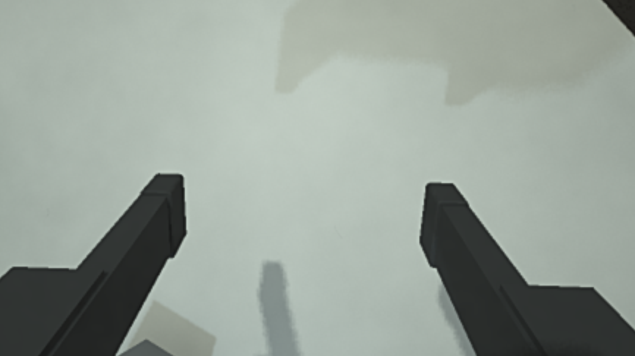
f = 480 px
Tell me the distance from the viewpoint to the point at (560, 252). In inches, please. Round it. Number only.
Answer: 10
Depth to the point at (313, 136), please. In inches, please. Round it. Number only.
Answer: 10
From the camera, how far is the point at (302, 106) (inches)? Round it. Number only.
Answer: 10
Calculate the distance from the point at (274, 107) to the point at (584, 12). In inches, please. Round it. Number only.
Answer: 7
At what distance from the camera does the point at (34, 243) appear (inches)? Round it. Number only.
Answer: 10
